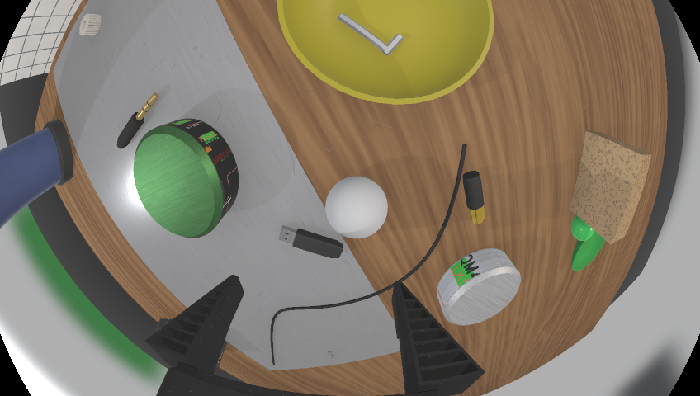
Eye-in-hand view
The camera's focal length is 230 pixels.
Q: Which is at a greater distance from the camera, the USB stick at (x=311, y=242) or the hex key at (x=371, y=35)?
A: USB stick
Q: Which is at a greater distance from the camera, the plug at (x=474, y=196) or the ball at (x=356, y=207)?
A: plug
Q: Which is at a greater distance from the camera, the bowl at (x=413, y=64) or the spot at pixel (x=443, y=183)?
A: spot at pixel (x=443, y=183)
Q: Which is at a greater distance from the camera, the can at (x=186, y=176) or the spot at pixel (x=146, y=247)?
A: spot at pixel (x=146, y=247)
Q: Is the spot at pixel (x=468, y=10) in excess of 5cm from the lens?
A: Yes
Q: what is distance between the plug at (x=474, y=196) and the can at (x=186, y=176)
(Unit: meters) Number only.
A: 0.197
